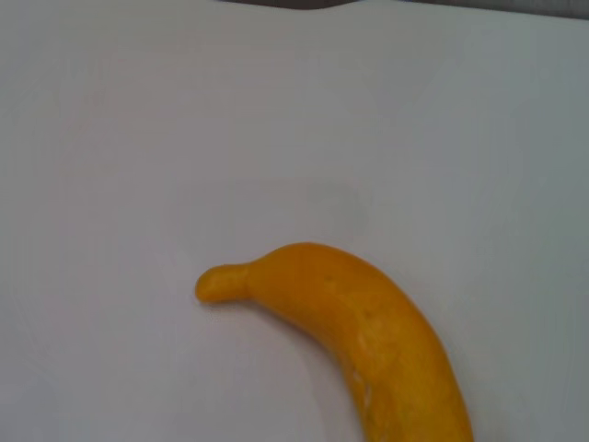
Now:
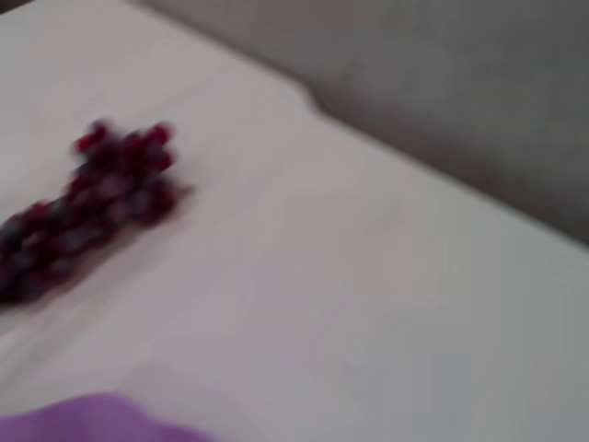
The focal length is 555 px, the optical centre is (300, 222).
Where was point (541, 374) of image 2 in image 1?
[221, 121]
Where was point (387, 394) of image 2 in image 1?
[51, 189]
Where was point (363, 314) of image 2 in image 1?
[23, 128]
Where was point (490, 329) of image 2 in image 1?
[166, 100]
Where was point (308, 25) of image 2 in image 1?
out of view
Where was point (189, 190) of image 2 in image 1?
out of view
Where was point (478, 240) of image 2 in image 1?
[152, 29]
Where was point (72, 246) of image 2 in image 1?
out of view
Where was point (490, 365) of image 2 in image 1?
[167, 130]
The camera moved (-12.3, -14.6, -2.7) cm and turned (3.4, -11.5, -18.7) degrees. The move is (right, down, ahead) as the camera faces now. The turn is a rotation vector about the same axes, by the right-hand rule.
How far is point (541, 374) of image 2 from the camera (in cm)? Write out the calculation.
In image 1: (221, 121)
Lens distortion: small
Corrected for the turn = (221, 121) rotated by (-3.4, 11.5, 18.7) degrees = (362, 153)
Parallax in y = 153 - 374 = -221 px
Pixels from centre = 153 - 222 = -69 px
Depth = (focal length * move down - pixels from centre * move ahead) / parallax = (555 * (-14.6) - (-69) * (-2.7)) / (-221) = (-8103 - 186.3) / (-221) = -8289.3 / (-221) = 37.5 cm
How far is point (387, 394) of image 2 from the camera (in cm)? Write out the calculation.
In image 1: (51, 189)
Lens distortion: small
Corrected for the turn = (51, 189) rotated by (-3.4, 11.5, 18.7) degrees = (191, 167)
Parallax in y = 167 - 394 = -227 px
Pixels from centre = 167 - 222 = -55 px
Depth = (focal length * move down - pixels from centre * move ahead) / parallax = (555 * (-14.6) - (-55) * (-2.7)) / (-227) = (-8103 - 148.5) / (-227) = -8251.5 / (-227) = 36.4 cm
